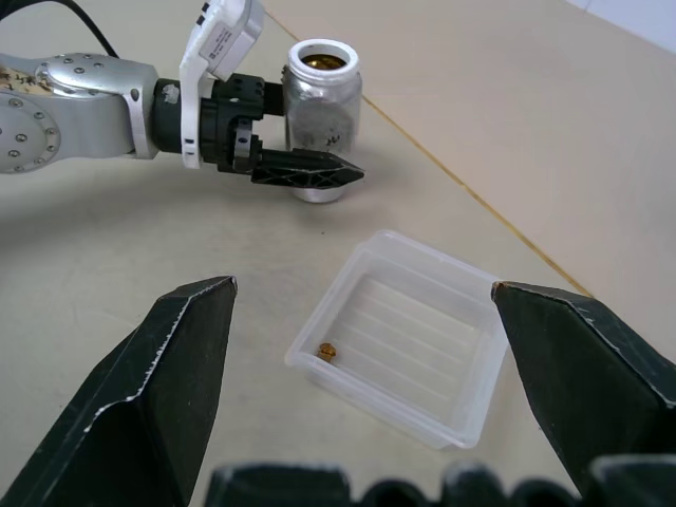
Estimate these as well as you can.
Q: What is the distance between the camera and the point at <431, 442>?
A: 217 millimetres
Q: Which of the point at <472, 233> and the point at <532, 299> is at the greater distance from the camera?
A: The point at <472, 233>
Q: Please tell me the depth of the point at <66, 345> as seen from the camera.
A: 244 millimetres
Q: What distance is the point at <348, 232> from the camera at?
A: 311 millimetres
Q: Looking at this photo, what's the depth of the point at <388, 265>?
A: 286 millimetres
